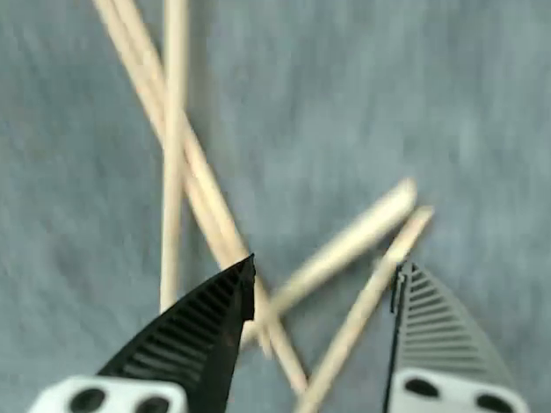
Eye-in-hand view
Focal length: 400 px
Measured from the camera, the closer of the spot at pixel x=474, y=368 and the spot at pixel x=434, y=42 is the spot at pixel x=474, y=368.
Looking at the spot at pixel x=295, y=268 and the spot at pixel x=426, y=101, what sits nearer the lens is the spot at pixel x=426, y=101.
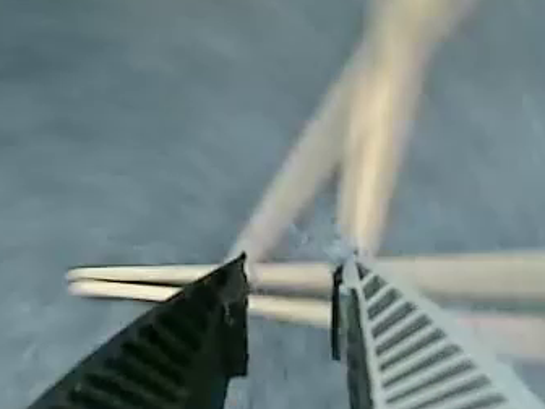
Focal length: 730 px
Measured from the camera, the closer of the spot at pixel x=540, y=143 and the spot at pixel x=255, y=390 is the spot at pixel x=540, y=143.
